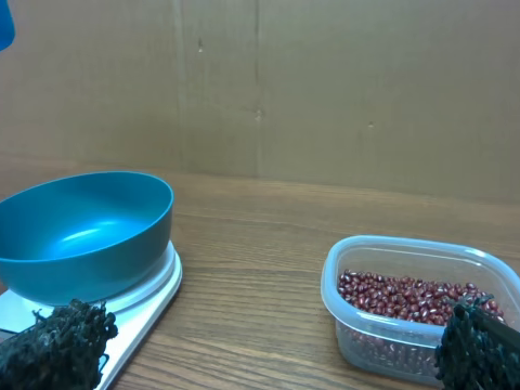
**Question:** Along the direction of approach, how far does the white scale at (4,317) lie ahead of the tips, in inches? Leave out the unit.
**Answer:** 6.3

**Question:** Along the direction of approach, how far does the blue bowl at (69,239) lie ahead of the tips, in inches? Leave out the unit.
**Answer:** 9.7

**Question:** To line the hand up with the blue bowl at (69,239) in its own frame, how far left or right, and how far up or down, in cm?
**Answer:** 22.5 left, then 13.1 down

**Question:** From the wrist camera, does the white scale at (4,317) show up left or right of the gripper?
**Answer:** left

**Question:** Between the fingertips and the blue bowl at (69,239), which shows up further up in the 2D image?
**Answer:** the blue bowl at (69,239)

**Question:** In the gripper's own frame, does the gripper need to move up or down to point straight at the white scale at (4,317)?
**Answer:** down

